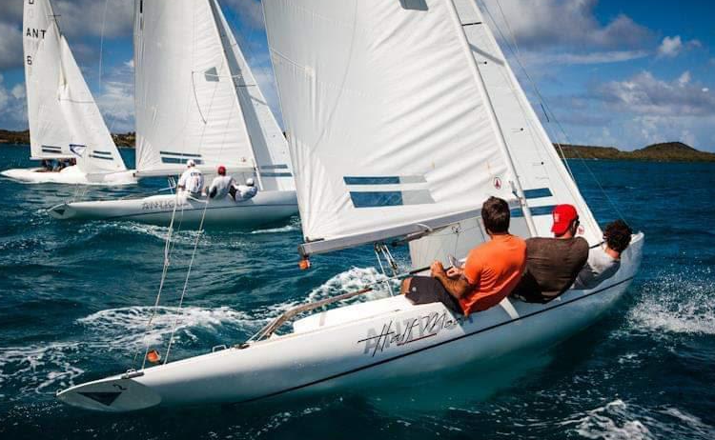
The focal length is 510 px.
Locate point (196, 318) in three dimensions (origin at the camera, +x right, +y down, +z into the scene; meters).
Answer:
(-2.39, 1.47, 7.54)

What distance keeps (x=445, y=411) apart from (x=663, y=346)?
372cm

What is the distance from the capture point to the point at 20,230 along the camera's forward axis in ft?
45.6

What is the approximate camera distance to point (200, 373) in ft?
14.8

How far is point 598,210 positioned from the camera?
829 inches

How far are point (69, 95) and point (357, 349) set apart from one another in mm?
23905

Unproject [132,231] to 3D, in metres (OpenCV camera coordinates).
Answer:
(-6.18, 0.33, 13.93)

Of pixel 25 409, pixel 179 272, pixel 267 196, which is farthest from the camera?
pixel 267 196

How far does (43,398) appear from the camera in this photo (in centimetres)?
508

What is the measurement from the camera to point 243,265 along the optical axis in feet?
36.2

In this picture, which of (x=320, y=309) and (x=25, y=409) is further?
(x=320, y=309)

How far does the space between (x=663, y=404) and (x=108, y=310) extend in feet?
24.7

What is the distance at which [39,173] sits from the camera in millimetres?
27107

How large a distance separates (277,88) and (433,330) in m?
3.25

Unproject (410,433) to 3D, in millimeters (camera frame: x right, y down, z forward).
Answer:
(485, 1962, 4631)

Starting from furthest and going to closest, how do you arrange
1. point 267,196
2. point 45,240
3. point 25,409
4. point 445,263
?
point 267,196, point 45,240, point 445,263, point 25,409

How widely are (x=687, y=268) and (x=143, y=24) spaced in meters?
16.0

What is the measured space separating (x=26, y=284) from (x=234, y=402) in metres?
6.40

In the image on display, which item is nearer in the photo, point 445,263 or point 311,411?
point 311,411

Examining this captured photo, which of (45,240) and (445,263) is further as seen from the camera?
(45,240)

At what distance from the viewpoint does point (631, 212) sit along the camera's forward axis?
20639 millimetres

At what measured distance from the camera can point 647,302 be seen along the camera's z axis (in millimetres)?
8368

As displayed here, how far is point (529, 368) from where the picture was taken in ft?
19.5
